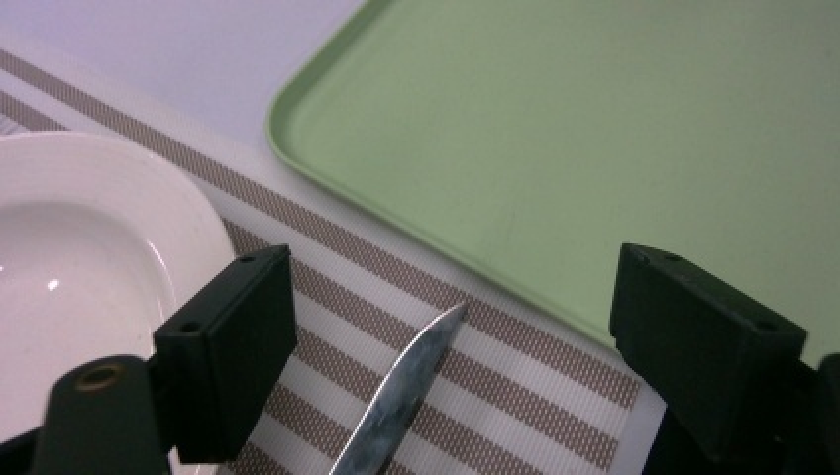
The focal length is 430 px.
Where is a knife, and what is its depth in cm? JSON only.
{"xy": [403, 388], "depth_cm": 16.7}
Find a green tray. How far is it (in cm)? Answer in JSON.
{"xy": [597, 149], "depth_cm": 20.4}
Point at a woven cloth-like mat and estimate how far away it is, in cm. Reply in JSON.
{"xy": [496, 396], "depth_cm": 16.6}
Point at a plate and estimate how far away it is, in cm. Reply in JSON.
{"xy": [70, 268], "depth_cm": 19.4}
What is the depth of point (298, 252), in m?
0.201
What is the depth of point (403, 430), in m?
0.163
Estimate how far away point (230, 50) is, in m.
0.266
